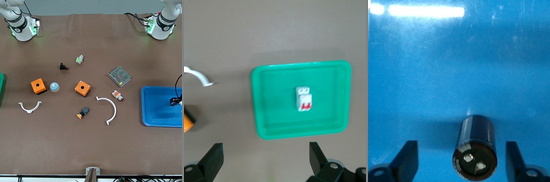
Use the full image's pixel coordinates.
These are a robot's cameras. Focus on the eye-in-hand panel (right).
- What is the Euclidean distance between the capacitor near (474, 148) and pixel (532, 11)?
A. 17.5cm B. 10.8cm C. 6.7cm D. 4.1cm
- B.
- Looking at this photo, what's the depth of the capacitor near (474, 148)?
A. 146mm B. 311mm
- A.
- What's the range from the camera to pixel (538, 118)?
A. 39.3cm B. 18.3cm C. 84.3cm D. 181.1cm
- B.
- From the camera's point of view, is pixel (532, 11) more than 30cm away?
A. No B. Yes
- A.
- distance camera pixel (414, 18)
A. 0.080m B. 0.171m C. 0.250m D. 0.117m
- B.
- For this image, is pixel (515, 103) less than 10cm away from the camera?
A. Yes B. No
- B.
